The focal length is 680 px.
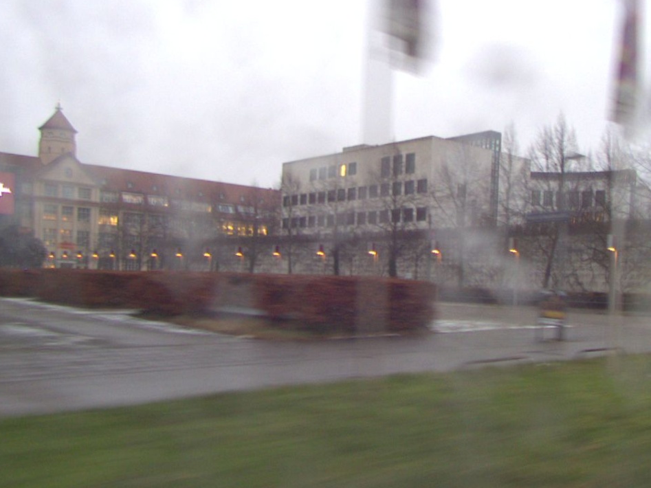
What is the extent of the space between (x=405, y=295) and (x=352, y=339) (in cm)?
240

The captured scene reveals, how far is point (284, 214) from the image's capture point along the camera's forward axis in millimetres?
73320

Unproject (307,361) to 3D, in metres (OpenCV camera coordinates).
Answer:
(-0.28, 1.83, 10.96)

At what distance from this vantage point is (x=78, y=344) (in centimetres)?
1218

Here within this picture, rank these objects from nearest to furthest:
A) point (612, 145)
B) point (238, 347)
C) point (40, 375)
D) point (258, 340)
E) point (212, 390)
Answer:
point (212, 390)
point (40, 375)
point (238, 347)
point (258, 340)
point (612, 145)

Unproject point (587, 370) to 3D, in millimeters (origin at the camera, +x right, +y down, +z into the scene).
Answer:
(4173, 1932, 10629)

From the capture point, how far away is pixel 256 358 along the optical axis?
447 inches

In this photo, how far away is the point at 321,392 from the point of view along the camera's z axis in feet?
25.9

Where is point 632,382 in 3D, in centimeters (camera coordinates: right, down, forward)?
(427, 185, 924)

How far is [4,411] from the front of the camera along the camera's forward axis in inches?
265

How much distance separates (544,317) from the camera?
17154 millimetres

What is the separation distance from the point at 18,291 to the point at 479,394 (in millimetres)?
26243

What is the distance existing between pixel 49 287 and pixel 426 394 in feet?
69.6

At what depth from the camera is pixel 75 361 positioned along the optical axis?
10224 mm

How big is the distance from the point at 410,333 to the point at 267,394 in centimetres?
902

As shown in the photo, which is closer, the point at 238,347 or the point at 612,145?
the point at 238,347

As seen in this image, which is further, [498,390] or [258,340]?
[258,340]

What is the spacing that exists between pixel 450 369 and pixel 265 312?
255 inches

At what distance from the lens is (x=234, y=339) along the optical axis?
1346 cm

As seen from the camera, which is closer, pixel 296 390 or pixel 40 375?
pixel 296 390

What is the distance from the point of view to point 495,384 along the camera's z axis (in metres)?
8.57

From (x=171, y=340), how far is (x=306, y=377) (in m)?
4.92

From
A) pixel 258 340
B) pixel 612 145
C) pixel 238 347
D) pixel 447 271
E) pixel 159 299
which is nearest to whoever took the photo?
pixel 238 347
